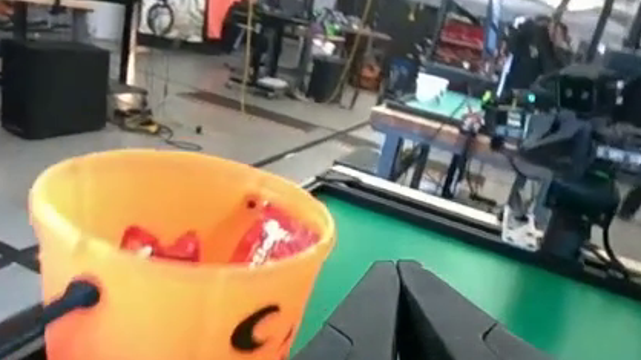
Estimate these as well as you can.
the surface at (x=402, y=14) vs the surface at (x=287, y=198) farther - The surface at (x=402, y=14)
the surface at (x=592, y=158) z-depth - 0.50 m
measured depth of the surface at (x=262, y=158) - 3.88 m
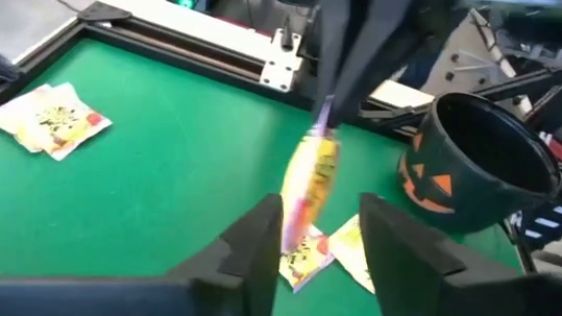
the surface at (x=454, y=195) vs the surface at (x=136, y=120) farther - The surface at (x=136, y=120)
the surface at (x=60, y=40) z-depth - 0.50 m
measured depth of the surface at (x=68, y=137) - 0.40 m
